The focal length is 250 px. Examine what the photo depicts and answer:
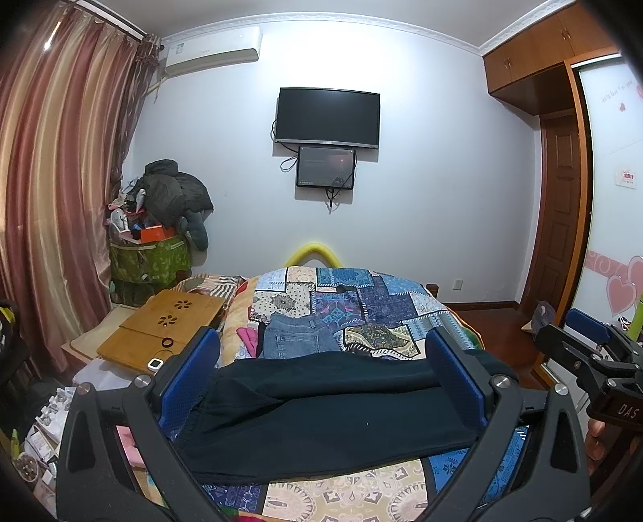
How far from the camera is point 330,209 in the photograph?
1.805 m

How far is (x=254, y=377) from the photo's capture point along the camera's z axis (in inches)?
19.20

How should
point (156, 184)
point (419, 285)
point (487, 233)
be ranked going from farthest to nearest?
1. point (487, 233)
2. point (156, 184)
3. point (419, 285)

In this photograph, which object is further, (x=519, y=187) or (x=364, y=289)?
(x=519, y=187)

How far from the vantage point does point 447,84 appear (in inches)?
58.66

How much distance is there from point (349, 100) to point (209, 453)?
194.8 centimetres

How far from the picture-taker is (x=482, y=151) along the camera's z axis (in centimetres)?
165.2

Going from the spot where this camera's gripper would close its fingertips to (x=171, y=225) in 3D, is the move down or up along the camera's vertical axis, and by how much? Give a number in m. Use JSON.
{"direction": "up", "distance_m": 0.270}

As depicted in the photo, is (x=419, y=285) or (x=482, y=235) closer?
(x=419, y=285)

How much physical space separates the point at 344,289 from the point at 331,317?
0.155 metres

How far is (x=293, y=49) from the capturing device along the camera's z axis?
55.82 inches

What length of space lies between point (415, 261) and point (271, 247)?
1.161 meters

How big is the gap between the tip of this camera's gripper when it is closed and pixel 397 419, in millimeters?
336

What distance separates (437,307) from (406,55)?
77.34 inches

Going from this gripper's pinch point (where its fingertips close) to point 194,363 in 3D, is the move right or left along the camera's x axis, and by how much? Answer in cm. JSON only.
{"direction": "left", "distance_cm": 5.4}

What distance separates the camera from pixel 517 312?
1.937 m

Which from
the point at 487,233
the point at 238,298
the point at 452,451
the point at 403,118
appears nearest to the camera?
the point at 452,451

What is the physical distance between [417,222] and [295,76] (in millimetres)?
1496

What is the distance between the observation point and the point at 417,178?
1.737 m

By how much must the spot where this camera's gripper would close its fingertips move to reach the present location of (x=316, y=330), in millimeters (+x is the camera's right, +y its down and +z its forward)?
(-19, 187, 619)

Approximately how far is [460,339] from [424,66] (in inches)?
80.83

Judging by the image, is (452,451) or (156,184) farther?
(156,184)

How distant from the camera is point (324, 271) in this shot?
3.782 feet

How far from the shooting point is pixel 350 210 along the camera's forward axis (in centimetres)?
180.9

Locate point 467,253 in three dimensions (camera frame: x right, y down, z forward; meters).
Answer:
(1.279, -0.054, 1.918)

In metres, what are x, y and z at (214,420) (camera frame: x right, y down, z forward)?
(-0.204, 0.305, 0.363)

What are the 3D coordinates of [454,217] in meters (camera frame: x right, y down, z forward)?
(1.098, -0.350, 1.823)
